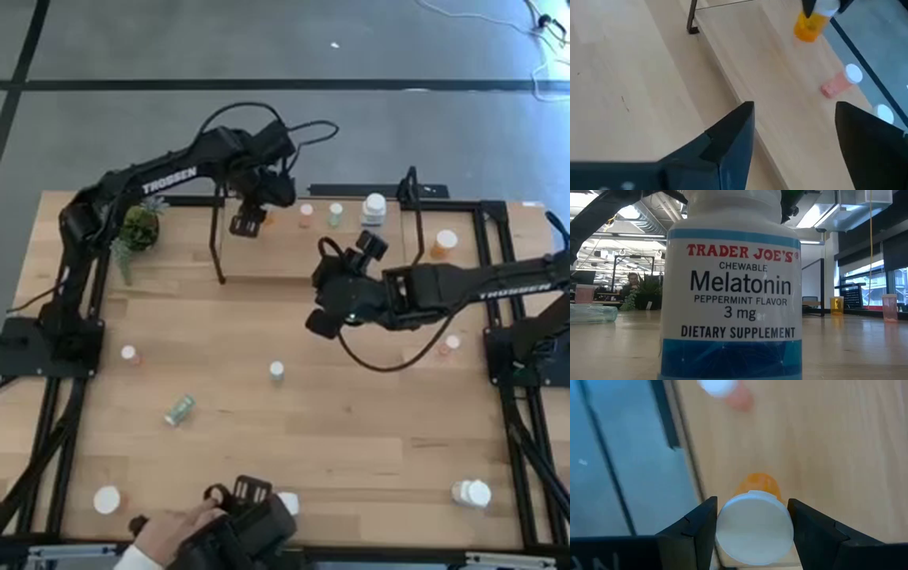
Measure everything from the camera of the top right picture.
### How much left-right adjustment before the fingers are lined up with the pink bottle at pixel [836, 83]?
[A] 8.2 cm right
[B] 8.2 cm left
[A]

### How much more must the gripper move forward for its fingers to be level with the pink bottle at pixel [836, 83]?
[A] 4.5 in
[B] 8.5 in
[B]

